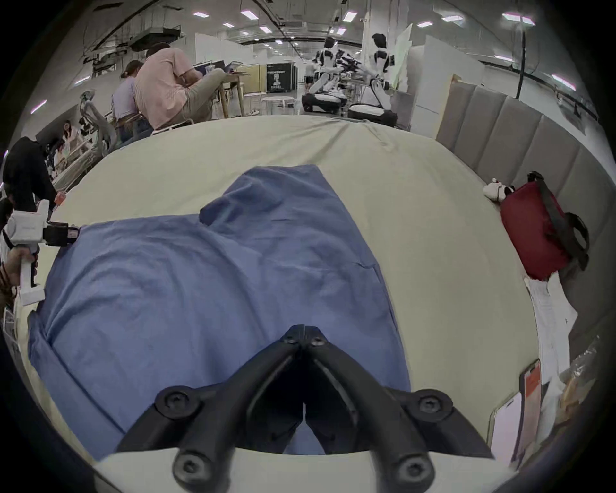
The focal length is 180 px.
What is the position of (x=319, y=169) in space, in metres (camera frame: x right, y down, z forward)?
(0.021, -0.131, 0.294)

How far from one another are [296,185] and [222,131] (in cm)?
43.4

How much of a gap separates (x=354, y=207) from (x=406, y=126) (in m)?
2.928

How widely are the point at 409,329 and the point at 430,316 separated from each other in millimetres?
30

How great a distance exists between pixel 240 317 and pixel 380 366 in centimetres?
12.4

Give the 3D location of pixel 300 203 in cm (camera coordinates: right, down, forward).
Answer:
(-0.9, -5.5, 23.1)

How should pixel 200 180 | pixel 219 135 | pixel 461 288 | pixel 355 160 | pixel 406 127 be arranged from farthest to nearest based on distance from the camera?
pixel 406 127, pixel 219 135, pixel 355 160, pixel 200 180, pixel 461 288

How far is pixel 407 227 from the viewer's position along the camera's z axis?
8.80 inches

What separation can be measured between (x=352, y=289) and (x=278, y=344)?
97mm

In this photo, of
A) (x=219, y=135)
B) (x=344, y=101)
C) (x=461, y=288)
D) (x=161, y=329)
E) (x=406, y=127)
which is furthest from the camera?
(x=344, y=101)

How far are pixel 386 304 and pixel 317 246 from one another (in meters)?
0.090

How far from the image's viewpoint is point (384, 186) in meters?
0.282

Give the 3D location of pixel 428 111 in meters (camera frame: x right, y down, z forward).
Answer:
(1.719, -1.911, 1.737)

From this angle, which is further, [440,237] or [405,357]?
[440,237]

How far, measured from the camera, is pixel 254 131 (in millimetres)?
448

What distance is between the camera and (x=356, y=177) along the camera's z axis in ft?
0.958

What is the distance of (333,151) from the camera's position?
0.360 meters

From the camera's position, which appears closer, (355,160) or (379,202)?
(379,202)

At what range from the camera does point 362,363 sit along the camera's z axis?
0.401 feet

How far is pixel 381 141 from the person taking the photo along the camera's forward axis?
17.76 inches

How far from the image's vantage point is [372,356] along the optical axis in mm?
126

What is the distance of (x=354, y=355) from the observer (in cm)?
12.7
